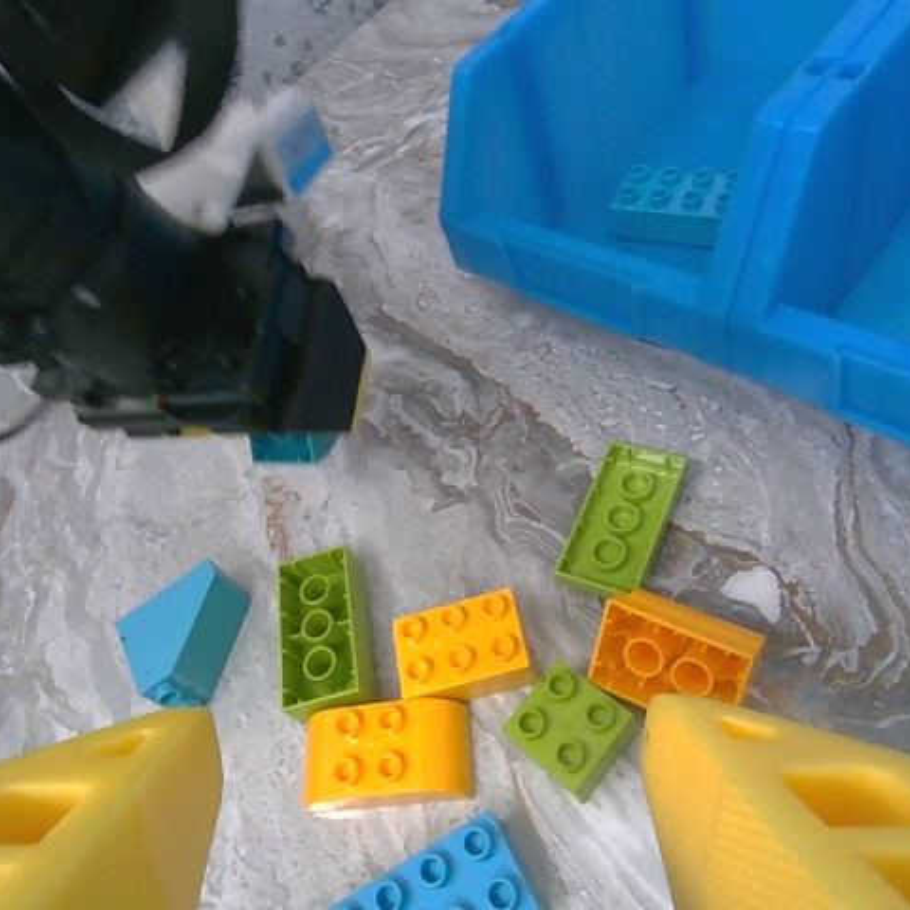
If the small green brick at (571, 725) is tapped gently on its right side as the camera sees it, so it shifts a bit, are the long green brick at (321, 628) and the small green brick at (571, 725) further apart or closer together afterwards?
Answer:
closer together
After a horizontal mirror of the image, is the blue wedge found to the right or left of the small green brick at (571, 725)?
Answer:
right
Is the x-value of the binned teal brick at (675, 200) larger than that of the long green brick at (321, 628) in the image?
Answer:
yes
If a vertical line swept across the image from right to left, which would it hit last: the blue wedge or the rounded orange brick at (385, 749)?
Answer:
the blue wedge
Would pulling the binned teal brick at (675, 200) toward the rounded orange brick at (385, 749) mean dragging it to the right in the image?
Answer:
no
